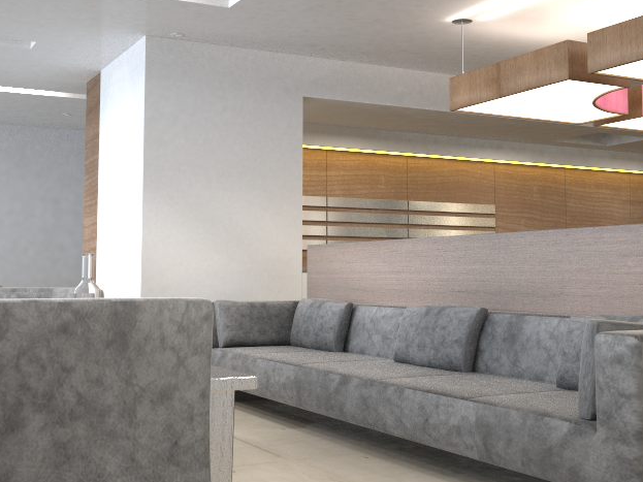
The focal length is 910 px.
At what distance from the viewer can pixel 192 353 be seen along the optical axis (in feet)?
4.03

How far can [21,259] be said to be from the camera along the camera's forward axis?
409 inches

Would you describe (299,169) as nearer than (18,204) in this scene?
Yes

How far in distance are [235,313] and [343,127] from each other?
3.11 metres

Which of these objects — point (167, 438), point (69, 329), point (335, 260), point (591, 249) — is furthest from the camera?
point (335, 260)

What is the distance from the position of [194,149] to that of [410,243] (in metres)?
2.09

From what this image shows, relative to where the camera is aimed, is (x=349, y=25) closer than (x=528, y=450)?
No

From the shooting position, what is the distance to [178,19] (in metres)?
6.04

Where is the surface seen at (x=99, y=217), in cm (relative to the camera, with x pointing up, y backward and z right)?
(20, -749, -182)

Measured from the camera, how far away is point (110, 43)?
6707 mm

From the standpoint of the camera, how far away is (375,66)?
7336 mm

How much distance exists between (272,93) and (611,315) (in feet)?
12.9

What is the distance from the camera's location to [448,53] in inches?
273

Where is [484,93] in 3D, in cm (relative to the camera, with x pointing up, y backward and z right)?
(94, -574, 103)

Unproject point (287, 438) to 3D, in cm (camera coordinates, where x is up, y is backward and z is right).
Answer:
(-96, -451, -17)

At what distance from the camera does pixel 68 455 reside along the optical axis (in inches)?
45.3

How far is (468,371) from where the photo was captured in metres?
4.29

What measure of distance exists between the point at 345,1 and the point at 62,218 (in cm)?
602

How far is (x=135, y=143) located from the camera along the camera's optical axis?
6600 millimetres

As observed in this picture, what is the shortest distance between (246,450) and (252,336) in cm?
166

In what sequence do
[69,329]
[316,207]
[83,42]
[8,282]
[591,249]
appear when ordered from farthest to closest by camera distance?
1. [8,282]
2. [316,207]
3. [83,42]
4. [591,249]
5. [69,329]

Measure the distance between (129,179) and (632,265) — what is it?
405 cm
